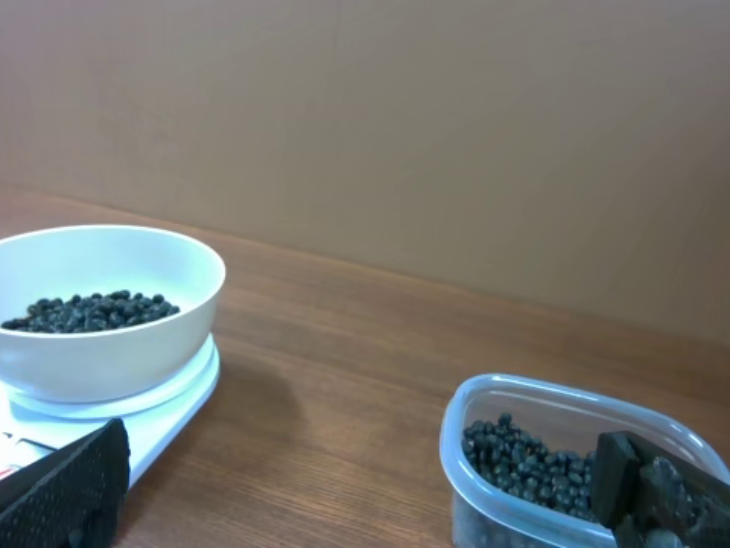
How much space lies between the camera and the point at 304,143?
23.80 inches

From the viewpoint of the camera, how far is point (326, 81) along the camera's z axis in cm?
56.9

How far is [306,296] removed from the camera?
0.555 metres

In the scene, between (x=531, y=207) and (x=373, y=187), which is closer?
(x=531, y=207)

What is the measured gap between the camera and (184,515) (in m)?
0.289

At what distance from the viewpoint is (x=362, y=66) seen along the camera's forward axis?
0.552 meters

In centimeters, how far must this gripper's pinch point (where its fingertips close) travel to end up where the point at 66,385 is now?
25.5

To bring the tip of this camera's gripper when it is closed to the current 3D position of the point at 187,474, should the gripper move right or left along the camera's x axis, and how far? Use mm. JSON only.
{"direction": "left", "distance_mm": 114}

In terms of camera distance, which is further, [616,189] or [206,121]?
[206,121]

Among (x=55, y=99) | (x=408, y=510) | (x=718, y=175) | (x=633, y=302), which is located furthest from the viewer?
(x=55, y=99)

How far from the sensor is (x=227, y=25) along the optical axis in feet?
1.879

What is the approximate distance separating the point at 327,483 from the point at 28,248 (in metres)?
0.275

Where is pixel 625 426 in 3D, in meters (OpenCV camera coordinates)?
(0.169, 0.099, 0.315)

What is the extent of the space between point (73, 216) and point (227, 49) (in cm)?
31.3

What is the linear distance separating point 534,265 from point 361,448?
34.0cm

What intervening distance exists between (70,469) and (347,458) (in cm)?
28.9

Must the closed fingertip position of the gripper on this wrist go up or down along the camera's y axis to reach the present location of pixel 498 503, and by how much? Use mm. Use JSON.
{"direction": "down", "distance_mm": 76}

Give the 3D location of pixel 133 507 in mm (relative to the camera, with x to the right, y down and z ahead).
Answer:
(-137, 138, 290)

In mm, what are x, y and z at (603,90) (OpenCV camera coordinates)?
(245, -188, 500)

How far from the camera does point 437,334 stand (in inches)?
20.32

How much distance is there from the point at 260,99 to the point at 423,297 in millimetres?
310

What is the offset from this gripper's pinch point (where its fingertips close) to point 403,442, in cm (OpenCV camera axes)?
(2.9, 9.1, 27.4)

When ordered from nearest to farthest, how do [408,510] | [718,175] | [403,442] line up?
[408,510] < [403,442] < [718,175]

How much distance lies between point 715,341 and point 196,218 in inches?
26.51

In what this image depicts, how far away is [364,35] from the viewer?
0.540m

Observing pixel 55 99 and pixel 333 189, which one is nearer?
pixel 333 189

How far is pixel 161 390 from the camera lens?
327mm
